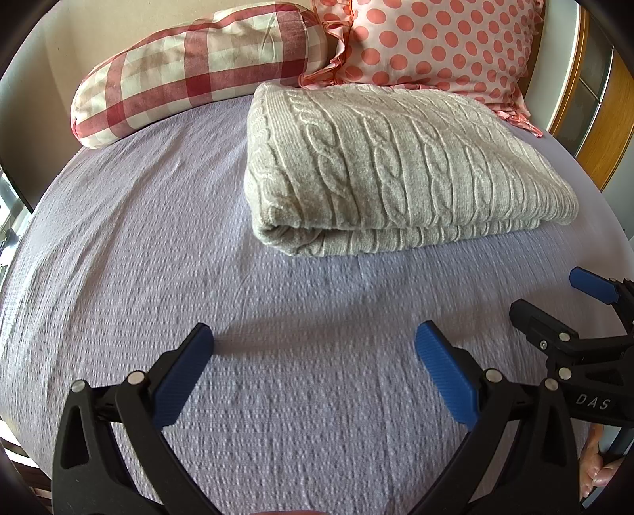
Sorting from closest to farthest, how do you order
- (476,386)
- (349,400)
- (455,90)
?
(476,386) → (349,400) → (455,90)

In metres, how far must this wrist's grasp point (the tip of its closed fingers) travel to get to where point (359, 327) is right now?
0.030

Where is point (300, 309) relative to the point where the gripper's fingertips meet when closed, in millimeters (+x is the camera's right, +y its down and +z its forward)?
(-7, -9, -15)

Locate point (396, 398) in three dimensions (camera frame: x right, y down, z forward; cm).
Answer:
(3.6, 6.3, 9.0)

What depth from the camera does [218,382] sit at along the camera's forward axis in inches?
3.73

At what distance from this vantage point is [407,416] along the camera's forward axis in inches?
3.35

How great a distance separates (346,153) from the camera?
100 mm

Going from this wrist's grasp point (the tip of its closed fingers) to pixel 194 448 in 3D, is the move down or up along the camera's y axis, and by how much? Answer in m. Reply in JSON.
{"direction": "down", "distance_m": 0.052}

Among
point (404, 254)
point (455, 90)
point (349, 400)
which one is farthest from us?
point (455, 90)

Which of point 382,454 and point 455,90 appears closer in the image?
point 382,454

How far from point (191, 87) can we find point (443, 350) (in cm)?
40.7

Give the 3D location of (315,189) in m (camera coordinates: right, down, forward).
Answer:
(0.000, -0.029, 0.100)

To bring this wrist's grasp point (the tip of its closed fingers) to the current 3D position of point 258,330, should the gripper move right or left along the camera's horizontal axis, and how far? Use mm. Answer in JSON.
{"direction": "left", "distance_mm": 27}

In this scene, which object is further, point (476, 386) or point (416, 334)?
point (416, 334)

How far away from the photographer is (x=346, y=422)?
8.5 cm

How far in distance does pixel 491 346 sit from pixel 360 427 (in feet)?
0.267

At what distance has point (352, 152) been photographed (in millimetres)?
100

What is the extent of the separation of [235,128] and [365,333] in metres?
0.231

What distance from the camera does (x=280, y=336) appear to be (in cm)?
10.8

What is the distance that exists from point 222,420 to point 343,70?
0.398 meters

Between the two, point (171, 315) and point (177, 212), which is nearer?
point (171, 315)

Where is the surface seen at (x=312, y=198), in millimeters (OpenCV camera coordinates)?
(-1, -24, 100)

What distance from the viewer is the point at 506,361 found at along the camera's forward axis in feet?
0.307

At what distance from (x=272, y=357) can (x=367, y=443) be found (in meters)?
0.059

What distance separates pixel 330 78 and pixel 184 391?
15.29 inches

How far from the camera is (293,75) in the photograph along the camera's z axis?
0.925 ft

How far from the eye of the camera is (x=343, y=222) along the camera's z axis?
10.6 cm
